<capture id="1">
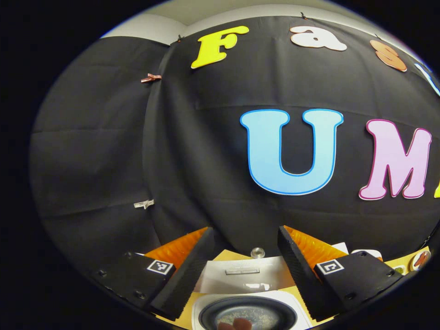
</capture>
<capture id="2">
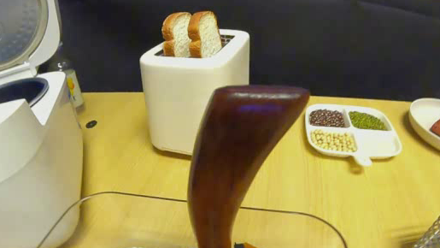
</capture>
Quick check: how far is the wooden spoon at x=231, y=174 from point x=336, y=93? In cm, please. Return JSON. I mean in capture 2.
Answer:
{"value_cm": 66.8}
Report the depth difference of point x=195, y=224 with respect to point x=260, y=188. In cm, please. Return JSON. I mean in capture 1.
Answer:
{"value_cm": 17.6}
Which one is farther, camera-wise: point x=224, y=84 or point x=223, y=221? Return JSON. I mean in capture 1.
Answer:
{"value": "point x=223, y=221"}
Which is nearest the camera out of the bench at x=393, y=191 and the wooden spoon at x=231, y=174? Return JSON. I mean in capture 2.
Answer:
{"value": "wooden spoon"}
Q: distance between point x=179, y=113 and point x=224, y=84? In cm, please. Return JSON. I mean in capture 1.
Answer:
{"value_cm": 22.9}
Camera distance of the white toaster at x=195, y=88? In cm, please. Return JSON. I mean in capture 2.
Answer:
{"value_cm": 32.6}
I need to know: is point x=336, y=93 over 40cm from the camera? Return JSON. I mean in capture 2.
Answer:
{"value": true}
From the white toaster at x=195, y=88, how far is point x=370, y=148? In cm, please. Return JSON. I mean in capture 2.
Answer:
{"value_cm": 27.6}
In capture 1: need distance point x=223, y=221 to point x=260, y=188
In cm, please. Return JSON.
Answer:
{"value_cm": 22.9}
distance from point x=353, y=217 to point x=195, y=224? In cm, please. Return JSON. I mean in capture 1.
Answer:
{"value_cm": 65.7}
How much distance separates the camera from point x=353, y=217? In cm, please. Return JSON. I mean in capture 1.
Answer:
{"value_cm": 30.5}
